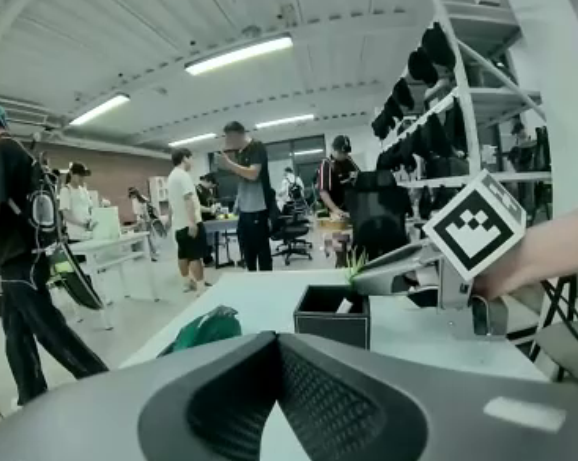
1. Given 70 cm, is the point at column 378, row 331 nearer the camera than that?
yes
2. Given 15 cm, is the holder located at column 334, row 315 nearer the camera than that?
no
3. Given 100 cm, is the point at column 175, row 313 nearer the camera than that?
no
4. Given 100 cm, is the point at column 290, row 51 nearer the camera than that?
no
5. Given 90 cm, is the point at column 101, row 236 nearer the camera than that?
no
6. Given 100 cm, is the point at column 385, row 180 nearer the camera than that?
no
